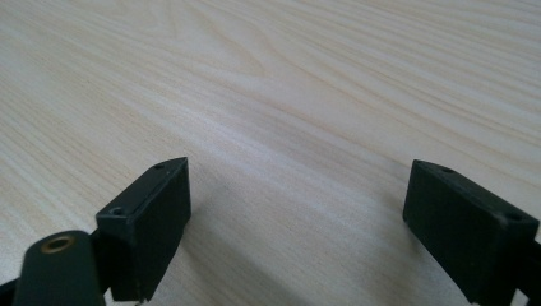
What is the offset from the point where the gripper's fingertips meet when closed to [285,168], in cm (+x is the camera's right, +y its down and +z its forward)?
(-0.3, 0.0, 0.0)

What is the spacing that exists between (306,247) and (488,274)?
2.05 inches

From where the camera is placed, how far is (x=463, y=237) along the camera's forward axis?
64 millimetres

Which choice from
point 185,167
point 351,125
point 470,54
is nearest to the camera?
point 185,167

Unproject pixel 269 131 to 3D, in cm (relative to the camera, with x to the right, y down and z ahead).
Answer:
(0.0, -0.9, 12.1)

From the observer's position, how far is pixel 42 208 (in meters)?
0.104

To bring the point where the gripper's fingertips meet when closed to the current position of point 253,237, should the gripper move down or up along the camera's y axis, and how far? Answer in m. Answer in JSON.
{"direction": "down", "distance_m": 0.024}

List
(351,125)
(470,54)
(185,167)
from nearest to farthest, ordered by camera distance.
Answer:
(185,167), (351,125), (470,54)

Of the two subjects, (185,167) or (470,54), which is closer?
(185,167)

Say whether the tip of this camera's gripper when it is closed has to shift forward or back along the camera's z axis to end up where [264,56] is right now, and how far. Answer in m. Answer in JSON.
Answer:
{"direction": "forward", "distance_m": 0.032}

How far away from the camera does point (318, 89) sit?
133 mm

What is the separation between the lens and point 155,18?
15.9cm

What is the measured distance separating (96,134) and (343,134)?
108 mm

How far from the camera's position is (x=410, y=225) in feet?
0.318

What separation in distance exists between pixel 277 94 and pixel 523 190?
107mm

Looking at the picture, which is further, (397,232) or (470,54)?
(470,54)

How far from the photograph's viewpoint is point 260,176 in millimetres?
111

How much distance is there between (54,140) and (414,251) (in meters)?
0.151

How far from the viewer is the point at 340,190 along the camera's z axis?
0.355ft

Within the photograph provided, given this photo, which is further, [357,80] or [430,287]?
[357,80]

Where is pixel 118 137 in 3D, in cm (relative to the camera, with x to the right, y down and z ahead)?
(-6.6, -0.7, 12.0)

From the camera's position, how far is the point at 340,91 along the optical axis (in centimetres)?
13.2

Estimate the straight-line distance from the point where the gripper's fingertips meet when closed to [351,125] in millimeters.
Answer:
35

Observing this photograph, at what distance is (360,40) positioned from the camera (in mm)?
150

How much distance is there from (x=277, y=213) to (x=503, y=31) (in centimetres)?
16.3

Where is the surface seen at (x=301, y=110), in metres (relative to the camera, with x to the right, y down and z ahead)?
(0.014, -0.019, 0.127)
